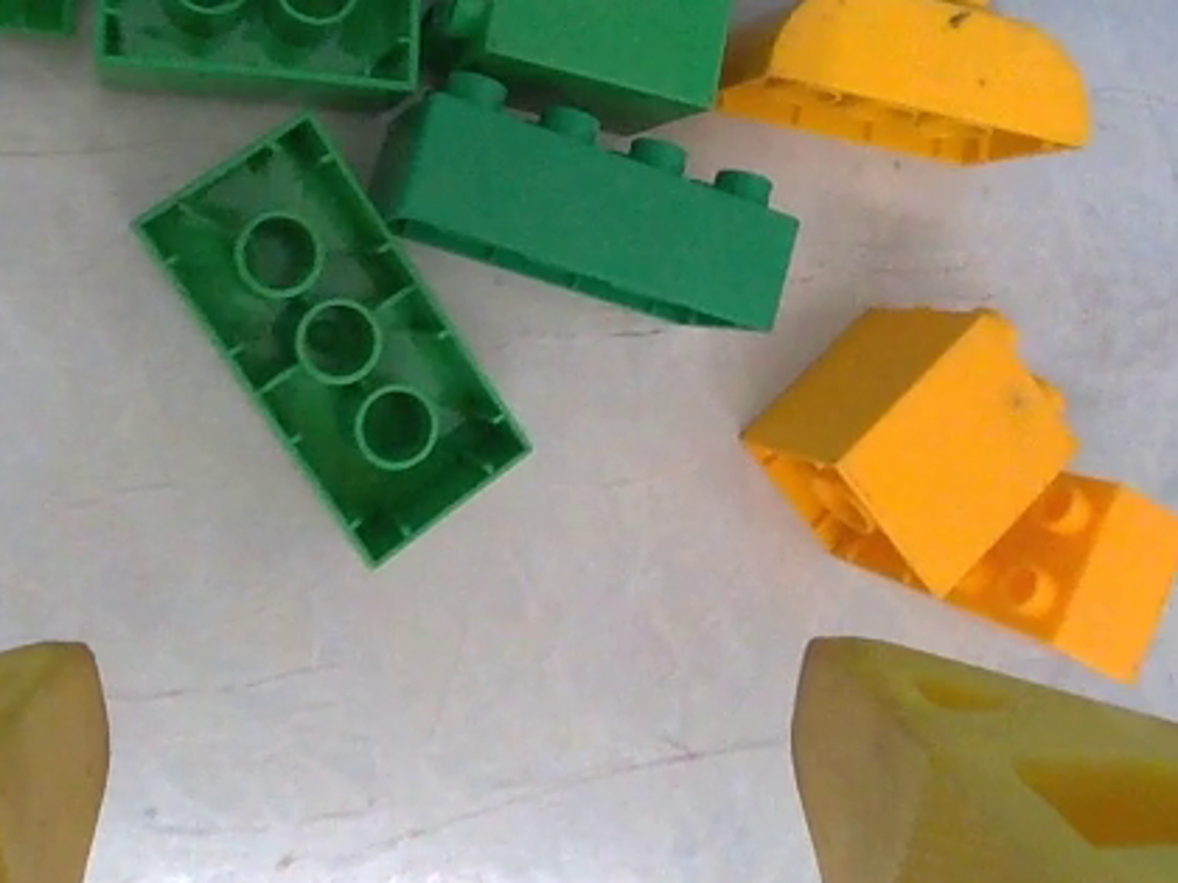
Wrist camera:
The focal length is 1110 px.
**Quick check: the green lego @ (x=276, y=250) wider than 2 centimeters? Reply YES or NO.**
YES

**Quick question, how long is the green lego @ (x=276, y=250)? I need it in centimeters. Round it.**
6

